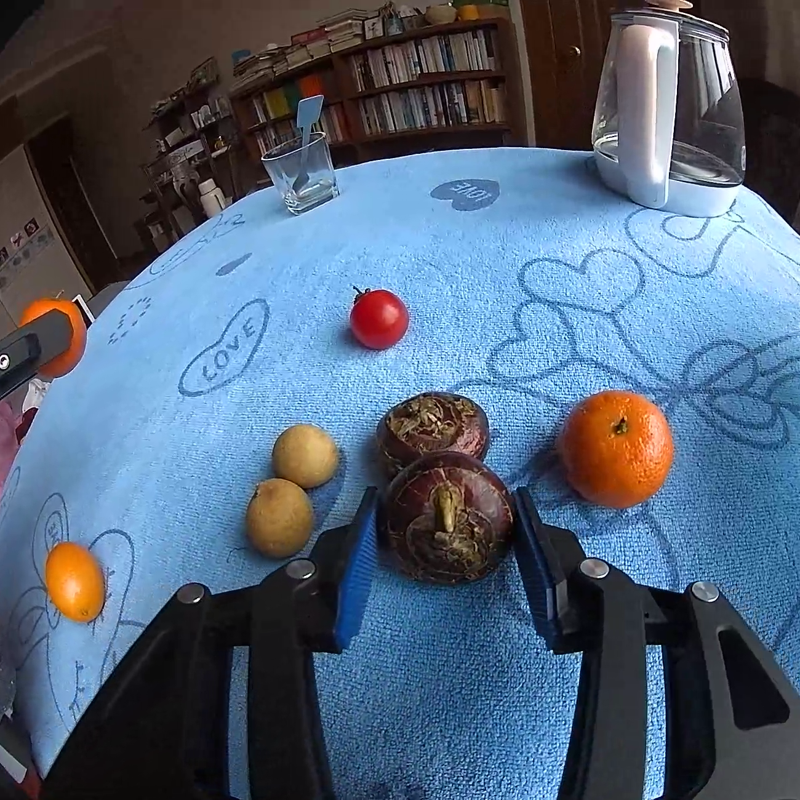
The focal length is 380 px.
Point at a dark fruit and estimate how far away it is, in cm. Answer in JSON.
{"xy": [446, 528], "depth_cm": 9.5}
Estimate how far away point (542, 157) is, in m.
0.340
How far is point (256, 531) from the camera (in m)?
0.115
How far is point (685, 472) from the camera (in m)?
0.120
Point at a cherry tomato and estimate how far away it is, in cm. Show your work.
Position in the image: (378, 317)
Edge pixels: (378, 349), (380, 289)
Apparent span = sqrt((380 - 378)^2 + (349 - 289)^2) = 60 px
Actual span ≈ 2.9 cm
Distance = focal length * actual span / apparent span = 380 * 2.9 / 60 = 18.4 cm
